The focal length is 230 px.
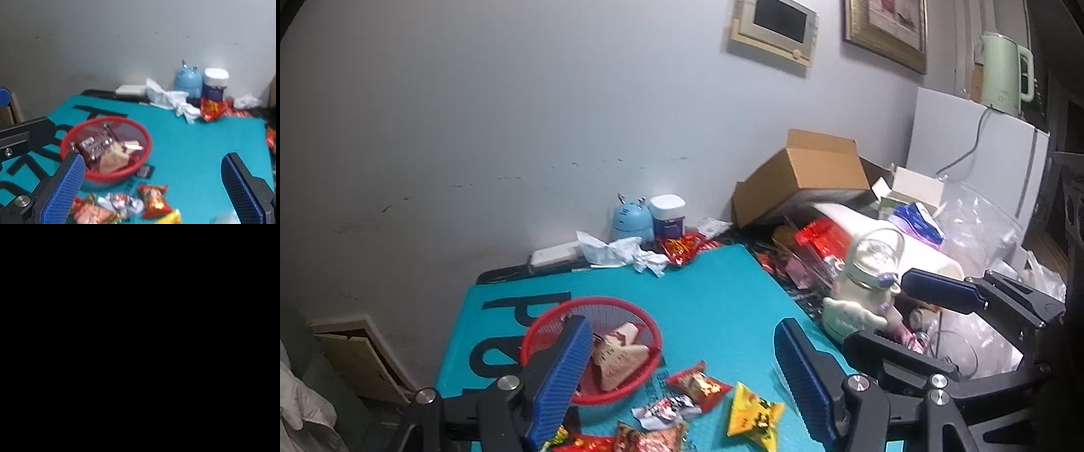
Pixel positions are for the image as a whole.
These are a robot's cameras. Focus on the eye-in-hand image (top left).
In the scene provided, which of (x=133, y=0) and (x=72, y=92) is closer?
(x=133, y=0)

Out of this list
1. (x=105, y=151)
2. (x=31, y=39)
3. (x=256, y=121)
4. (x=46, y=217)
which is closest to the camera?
(x=46, y=217)

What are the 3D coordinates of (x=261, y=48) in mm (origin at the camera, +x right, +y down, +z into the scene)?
(350, -176, 547)

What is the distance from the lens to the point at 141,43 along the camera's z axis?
65.5cm

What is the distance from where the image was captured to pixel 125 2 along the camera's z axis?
23.67 inches

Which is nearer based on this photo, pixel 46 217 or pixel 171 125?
pixel 46 217

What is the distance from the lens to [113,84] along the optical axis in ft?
2.487

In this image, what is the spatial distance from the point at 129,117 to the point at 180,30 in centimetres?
28.3

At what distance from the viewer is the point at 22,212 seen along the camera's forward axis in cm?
6.9

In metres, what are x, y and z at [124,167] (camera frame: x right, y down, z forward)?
(-0.023, 0.096, 0.382)

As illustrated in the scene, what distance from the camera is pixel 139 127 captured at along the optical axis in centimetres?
47.0

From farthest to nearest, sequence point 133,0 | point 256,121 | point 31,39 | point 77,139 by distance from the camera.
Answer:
1. point 31,39
2. point 133,0
3. point 256,121
4. point 77,139

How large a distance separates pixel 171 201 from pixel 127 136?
0.185 m

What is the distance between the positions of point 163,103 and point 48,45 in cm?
48.0

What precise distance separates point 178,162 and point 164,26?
1.262ft

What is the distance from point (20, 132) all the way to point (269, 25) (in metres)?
0.629

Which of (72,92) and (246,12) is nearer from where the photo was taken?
(246,12)

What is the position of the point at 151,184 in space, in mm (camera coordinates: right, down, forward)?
(24, 137, 409)

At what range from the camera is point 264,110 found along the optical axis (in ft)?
1.925

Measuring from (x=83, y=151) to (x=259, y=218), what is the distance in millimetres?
413

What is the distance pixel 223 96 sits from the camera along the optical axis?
0.602 meters

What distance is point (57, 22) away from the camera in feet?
2.299

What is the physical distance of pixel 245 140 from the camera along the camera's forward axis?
0.479 metres
